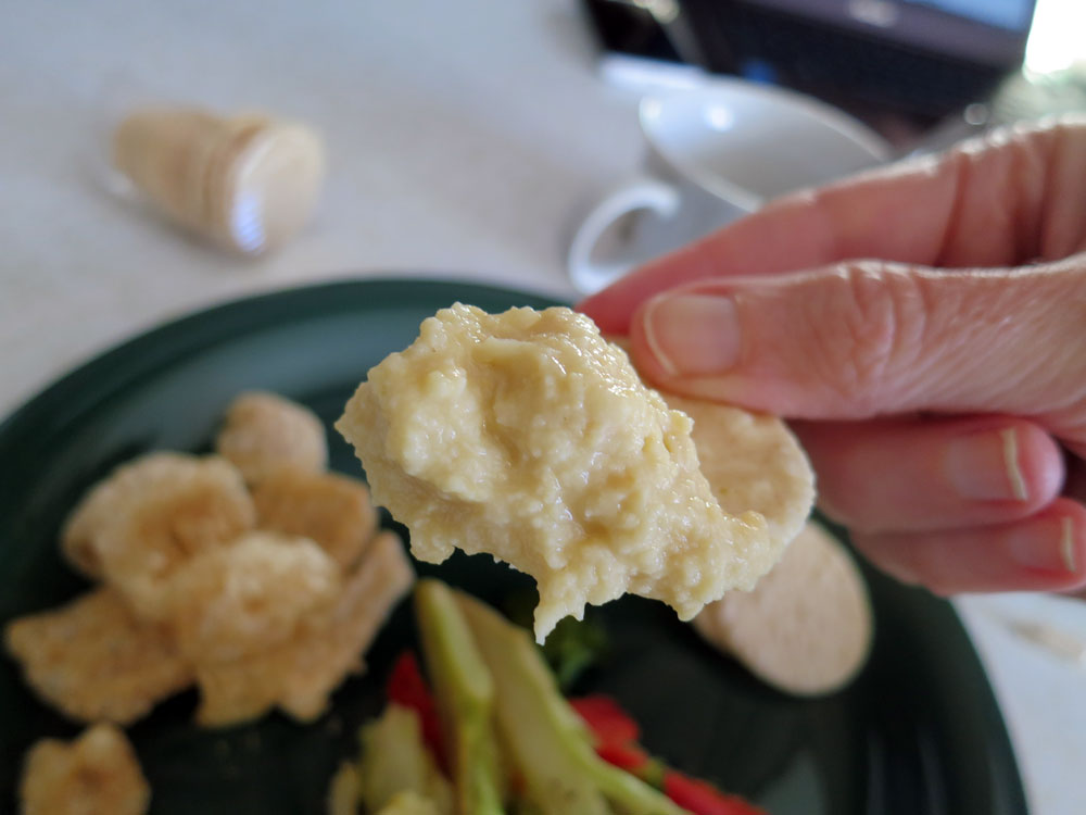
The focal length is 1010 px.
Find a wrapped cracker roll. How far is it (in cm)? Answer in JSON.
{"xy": [224, 172], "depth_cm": 26.9}
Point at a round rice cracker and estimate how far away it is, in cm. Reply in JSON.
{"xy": [798, 619], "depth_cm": 27.1}
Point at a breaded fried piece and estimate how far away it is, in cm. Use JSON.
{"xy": [310, 649], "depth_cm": 23.5}
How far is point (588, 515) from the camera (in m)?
0.158
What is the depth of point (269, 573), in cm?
22.8
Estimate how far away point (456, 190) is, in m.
0.345
